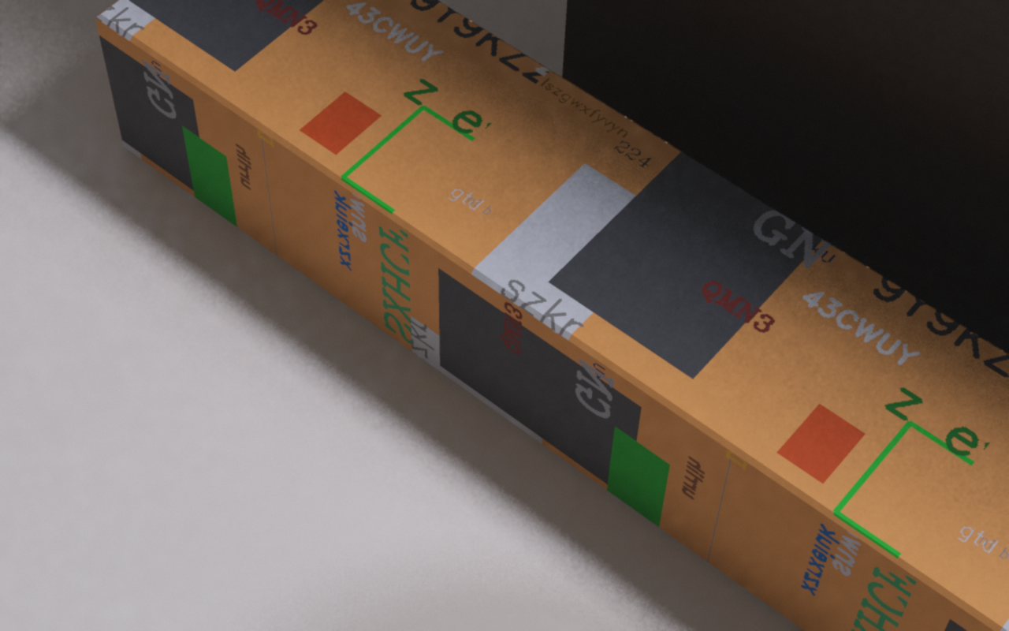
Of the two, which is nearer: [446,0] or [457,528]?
[457,528]

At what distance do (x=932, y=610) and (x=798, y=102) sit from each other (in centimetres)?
9.3

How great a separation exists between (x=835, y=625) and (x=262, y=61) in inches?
5.36

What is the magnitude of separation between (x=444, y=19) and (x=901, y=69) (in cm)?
8.2

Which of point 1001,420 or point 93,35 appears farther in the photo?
point 93,35

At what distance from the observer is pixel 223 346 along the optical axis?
342 millimetres

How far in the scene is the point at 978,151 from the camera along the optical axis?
0.308 metres

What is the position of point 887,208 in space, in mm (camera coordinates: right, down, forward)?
(66, -18, 331)

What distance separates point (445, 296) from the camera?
0.319 m

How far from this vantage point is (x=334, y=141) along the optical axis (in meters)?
0.323

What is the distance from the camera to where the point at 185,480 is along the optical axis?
32.6cm

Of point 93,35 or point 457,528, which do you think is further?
point 93,35

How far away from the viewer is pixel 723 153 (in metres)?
0.349

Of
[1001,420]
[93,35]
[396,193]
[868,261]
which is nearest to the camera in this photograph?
[1001,420]

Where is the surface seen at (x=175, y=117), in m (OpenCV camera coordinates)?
(-0.059, -0.036, 0.344)

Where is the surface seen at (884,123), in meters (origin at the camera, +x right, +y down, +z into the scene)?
(0.063, -0.032, 0.317)

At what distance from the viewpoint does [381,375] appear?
340 mm

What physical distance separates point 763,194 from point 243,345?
0.098m

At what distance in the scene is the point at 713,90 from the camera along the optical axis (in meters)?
0.339

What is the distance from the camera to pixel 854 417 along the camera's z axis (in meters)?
0.293

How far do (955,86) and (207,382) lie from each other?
0.450 feet

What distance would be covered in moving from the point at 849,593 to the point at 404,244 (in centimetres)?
9.1

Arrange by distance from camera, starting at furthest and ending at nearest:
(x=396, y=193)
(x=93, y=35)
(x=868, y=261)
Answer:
(x=93, y=35)
(x=868, y=261)
(x=396, y=193)
